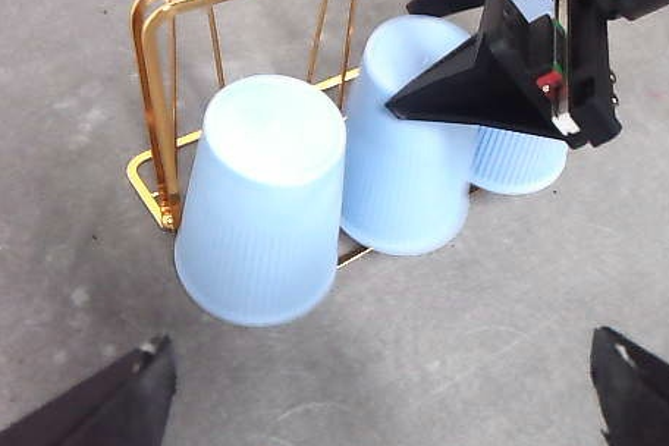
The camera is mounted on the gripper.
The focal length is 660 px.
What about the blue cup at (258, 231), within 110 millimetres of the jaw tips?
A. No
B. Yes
A.
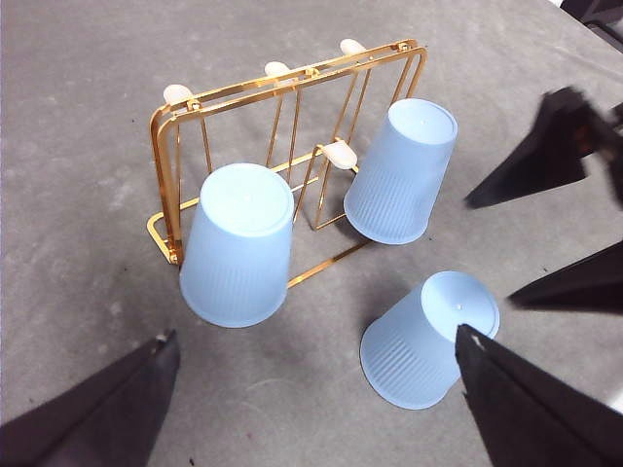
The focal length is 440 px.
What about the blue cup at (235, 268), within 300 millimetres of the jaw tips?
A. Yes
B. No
A.
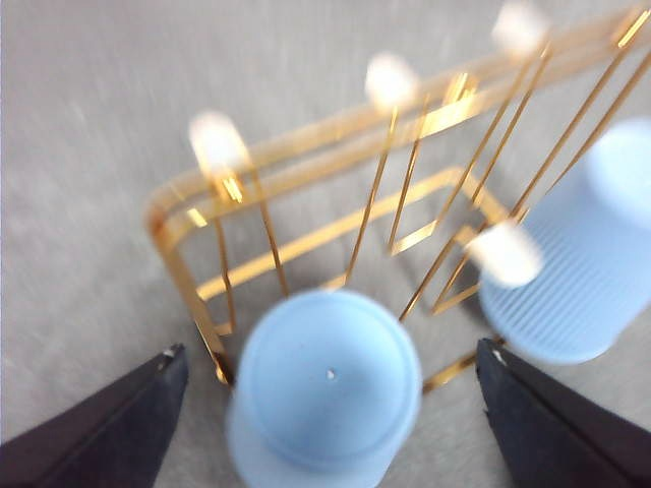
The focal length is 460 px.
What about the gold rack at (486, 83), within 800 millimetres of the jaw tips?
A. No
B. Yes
B.
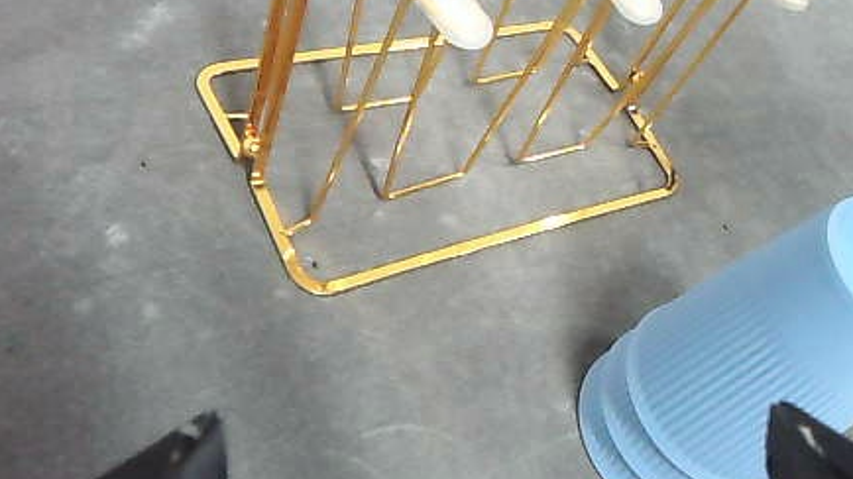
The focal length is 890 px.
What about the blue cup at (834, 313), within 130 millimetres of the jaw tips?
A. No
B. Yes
A.
